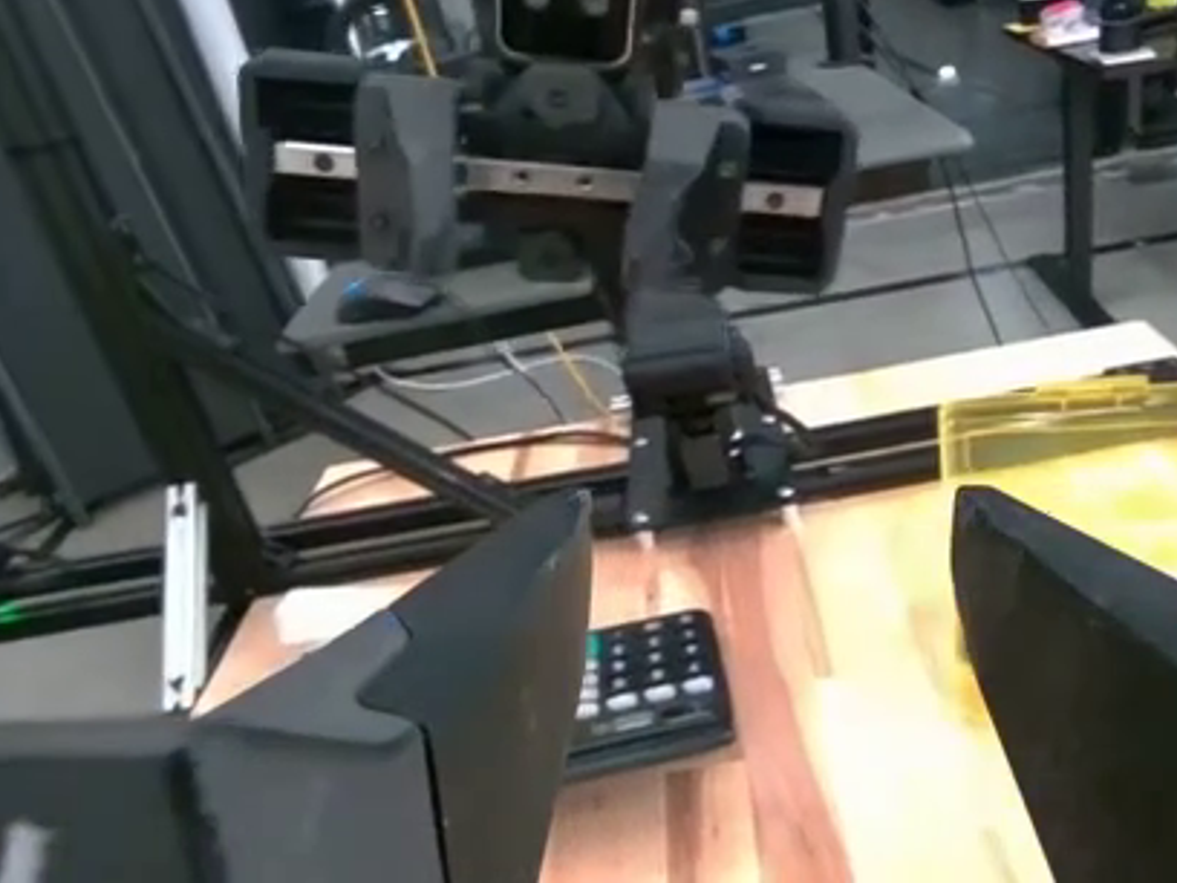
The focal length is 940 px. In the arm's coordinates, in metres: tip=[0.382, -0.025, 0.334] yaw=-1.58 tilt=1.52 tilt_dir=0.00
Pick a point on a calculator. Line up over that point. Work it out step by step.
Calculator: at (656, 719)
Going straight down, the gripper lands: below the picture
Offset right in the picture ≈ -0.081 m
Offset up in the picture ≈ 0.286 m
Picture right, in the arm's axes = (cos(yaw), sin(yaw)) = (cos(-1.58), sin(-1.58)) = (-0.009, -1.000)
Picture up, in the arm's axes = (-sin(yaw), cos(yaw)) = (1.000, -0.009)
Move = offset right · picture right + offset up · picture up = -0.081 · (-0.009, -1.000) + 0.286 · (1.000, -0.009) = (0.287, 0.078) m
Target = tip + move = (0.382, -0.025) + (0.287, 0.078) = (0.669, 0.053) m
Distance to move = √(0.287² + 0.078²) = 0.297 m
Already lined up (within 0.02 m)? 0.297 ≥ 0.02, so no
